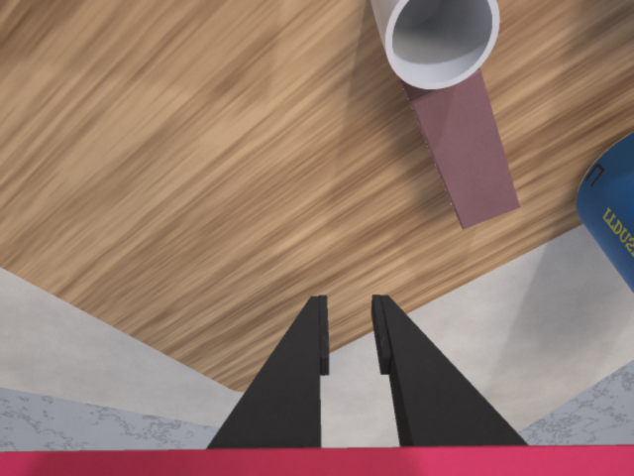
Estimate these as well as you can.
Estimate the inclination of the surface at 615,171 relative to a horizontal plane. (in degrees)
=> 90°
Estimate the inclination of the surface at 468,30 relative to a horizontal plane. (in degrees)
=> 88°
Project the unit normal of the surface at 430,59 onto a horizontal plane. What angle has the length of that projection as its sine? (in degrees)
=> 88°
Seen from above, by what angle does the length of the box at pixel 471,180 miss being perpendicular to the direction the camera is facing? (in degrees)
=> 63°
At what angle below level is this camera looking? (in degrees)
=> 48°
